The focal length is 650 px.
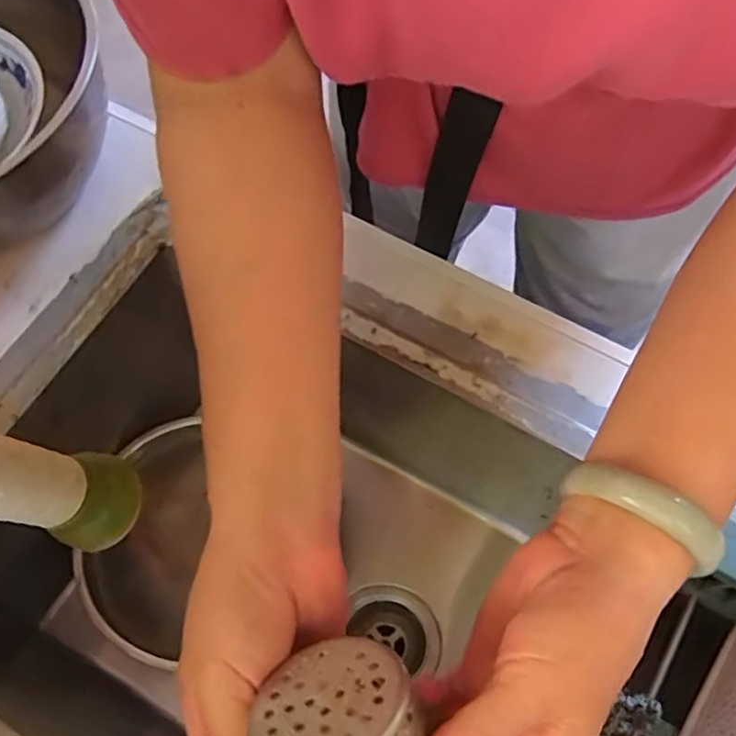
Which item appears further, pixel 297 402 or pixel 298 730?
pixel 297 402

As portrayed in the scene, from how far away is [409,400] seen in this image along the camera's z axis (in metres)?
0.63

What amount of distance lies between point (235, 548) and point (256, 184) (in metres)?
0.18

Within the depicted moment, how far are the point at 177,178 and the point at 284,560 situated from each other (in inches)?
7.76

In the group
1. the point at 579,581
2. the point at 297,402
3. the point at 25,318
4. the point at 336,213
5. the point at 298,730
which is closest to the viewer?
the point at 298,730

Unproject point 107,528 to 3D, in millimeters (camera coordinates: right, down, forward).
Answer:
(-108, 67, 263)

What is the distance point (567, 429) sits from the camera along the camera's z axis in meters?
0.47

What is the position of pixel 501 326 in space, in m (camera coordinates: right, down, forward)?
(0.105, -0.031, 0.516)

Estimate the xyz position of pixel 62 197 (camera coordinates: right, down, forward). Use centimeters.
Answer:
(-24.3, -13.3, 53.3)

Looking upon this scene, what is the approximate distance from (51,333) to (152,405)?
0.374 feet

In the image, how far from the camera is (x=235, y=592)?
0.848 ft

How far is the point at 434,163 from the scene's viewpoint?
0.45 meters

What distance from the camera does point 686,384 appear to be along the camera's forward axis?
28.3 cm

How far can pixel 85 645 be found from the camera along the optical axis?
0.62m

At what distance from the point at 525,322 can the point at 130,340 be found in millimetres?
328

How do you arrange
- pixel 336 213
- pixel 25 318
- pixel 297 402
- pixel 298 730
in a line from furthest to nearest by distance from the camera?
pixel 25 318
pixel 336 213
pixel 297 402
pixel 298 730

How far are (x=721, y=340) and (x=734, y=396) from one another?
28mm

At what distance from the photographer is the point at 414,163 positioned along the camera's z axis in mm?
459

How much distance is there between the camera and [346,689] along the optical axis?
0.763 ft

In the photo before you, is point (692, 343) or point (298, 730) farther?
point (692, 343)

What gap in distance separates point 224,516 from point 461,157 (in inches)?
11.16

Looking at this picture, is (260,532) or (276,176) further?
(276,176)

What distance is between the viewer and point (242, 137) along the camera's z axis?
329mm
